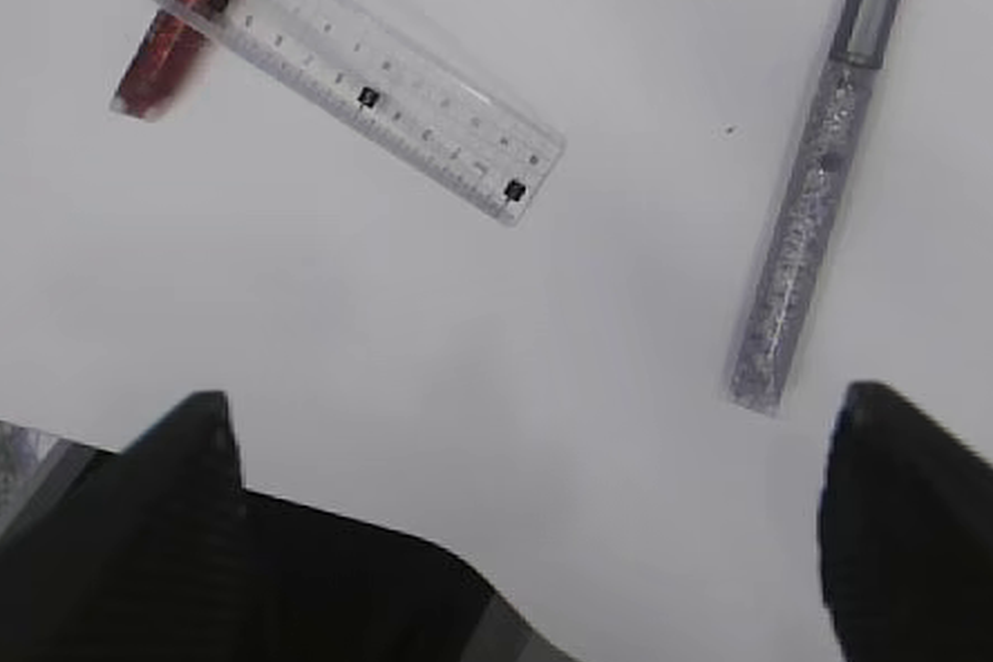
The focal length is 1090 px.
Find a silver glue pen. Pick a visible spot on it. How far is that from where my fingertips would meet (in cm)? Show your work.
Where the fingertips would meet: at (526, 418), depth: about 12.1 cm
Silver glue pen: at (817, 177), depth: about 28.9 cm
Ahead = object depth - fingertip depth = 28.9 - 12.1 = 16.8 cm
Right of the fingertips: about 7.5 cm
Down from the fingertips: about -2.8 cm
Straight-line distance = sqrt(ahead^2 + right^2 + down^2) = sqrt(16.8^2 + 7.5^2 + (-2.8)^2) = 18.6 cm
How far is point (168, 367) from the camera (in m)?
0.341
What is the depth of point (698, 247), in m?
0.308
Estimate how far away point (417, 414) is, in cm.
32.8
